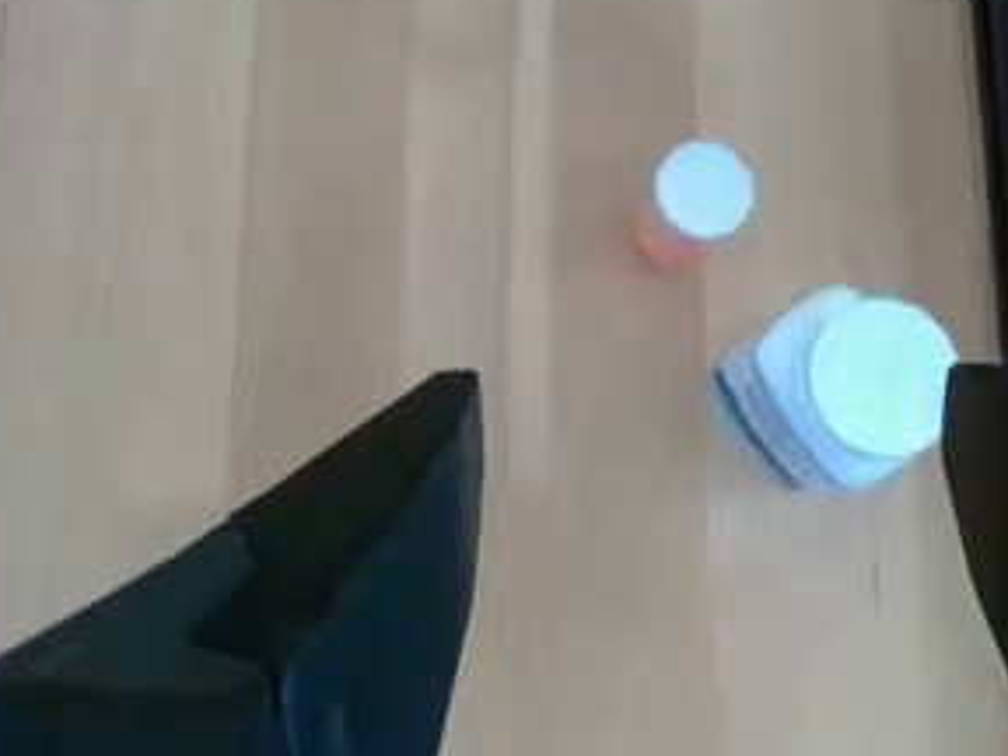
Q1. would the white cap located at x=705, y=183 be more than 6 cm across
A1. No

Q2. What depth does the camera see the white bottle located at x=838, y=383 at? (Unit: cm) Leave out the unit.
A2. 27.7

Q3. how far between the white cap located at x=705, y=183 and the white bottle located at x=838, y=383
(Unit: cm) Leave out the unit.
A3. 6.5

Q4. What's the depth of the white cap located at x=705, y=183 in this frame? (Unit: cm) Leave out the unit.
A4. 30.6

